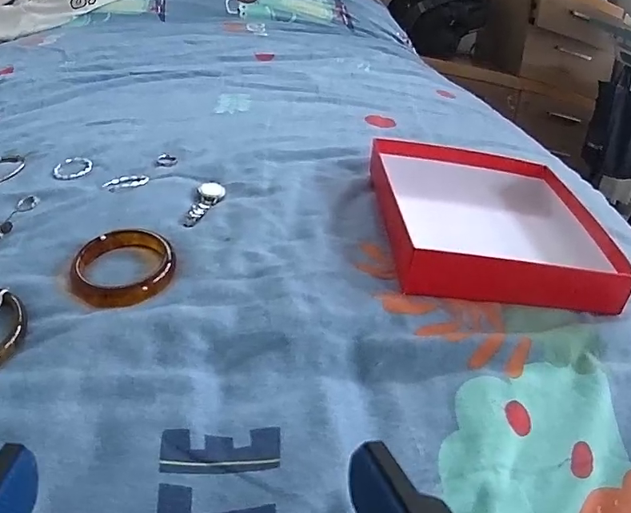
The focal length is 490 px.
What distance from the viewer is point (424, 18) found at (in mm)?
1604

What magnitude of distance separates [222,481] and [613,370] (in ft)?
0.90

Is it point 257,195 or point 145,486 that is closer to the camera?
point 145,486

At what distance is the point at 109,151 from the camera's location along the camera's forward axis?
0.48 metres

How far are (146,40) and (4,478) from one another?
1.15 meters

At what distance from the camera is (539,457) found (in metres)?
0.24

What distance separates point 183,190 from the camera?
0.42 m

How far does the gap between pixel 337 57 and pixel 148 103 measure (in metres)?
0.51

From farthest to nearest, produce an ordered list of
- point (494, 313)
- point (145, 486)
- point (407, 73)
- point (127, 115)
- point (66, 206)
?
point (407, 73)
point (127, 115)
point (66, 206)
point (494, 313)
point (145, 486)

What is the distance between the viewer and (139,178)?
43.1 cm

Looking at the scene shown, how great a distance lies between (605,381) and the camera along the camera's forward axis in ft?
0.94

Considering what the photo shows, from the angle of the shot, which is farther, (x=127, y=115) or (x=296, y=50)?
(x=296, y=50)

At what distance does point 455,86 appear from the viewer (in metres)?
1.00

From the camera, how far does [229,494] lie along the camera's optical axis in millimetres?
204

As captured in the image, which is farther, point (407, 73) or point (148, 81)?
point (407, 73)

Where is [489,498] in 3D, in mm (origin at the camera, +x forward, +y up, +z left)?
(215, -115, -94)

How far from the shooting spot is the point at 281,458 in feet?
0.73

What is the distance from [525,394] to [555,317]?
88 mm

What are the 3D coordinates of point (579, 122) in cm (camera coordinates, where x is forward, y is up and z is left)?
(175.3, 55.7, -110.4)

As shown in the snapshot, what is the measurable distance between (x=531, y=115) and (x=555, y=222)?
150.4 cm

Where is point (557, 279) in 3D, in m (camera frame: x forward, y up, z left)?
(0.330, -0.011, -0.180)

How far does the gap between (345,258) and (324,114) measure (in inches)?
13.62

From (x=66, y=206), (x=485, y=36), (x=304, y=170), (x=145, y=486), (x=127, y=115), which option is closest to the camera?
(x=145, y=486)
